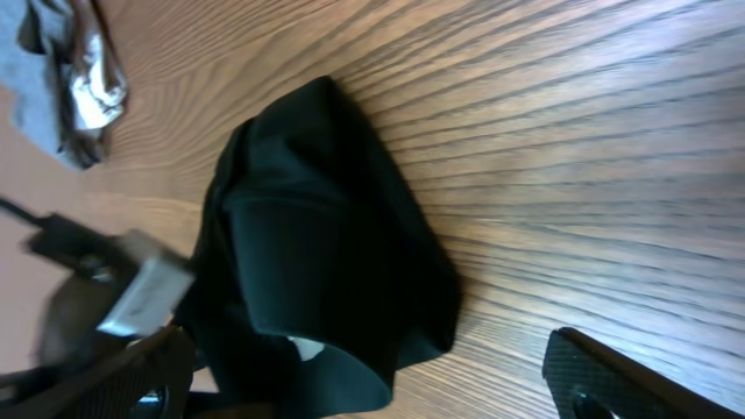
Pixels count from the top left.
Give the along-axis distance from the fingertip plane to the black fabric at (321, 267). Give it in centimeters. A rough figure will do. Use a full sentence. Counting only the direction the gripper points, the black fabric at (321, 267) is ahead of the jaw tips by 8 centimeters.
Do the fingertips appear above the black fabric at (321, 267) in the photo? No.
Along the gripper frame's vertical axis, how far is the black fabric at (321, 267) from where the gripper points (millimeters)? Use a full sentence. In the gripper's frame, the vertical correction needed to align with the black fabric at (321, 267) is 32 millimeters down.
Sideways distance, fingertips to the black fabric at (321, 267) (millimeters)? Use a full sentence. To be in line with the black fabric at (321, 267), the fingertips should slide 24 millimeters left.
